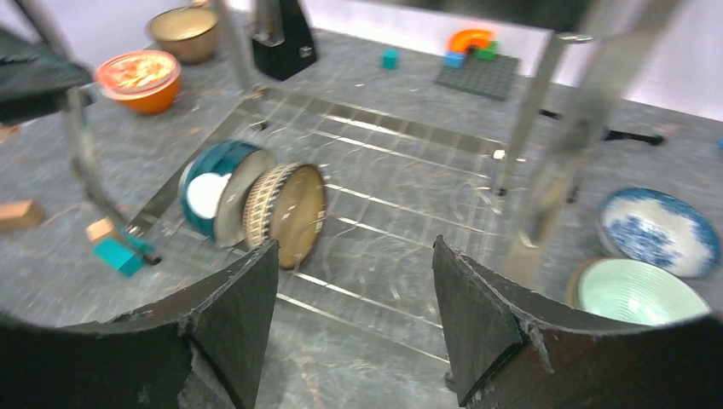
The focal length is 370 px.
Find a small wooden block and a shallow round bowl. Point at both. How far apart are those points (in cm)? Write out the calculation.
Small wooden block: pixel (21, 213), depth: about 47.1 cm
Shallow round bowl: pixel (626, 290), depth: about 36.5 cm
Offset in the image plane: about 70.6 cm
Depth offset = 47.1 - 36.5 = 10.6 cm
Total distance = sqrt(offset in the image plane^2 + depth offset^2) = sqrt(70.6^2 + 10.6^2) = 71.4 cm
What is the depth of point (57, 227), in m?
0.484
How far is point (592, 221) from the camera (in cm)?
47.6
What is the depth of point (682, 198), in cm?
49.6
